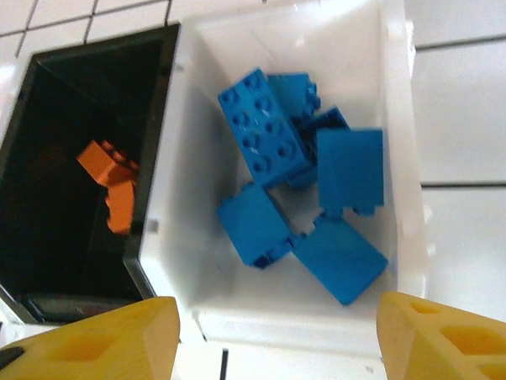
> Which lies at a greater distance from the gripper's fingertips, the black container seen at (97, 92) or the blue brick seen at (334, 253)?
the black container
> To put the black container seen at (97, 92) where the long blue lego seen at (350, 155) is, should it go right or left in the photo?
right
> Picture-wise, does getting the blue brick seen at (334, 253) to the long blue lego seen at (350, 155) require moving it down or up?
up
